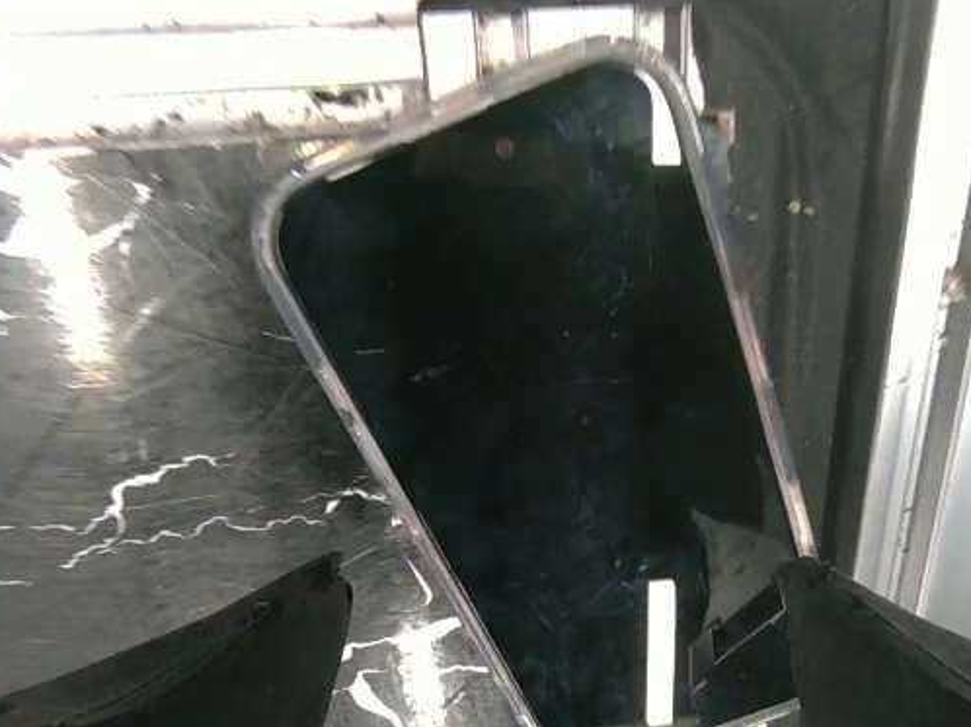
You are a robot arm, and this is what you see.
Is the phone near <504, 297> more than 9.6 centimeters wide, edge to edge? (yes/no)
no
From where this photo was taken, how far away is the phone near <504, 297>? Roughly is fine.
approximately 0.13 meters
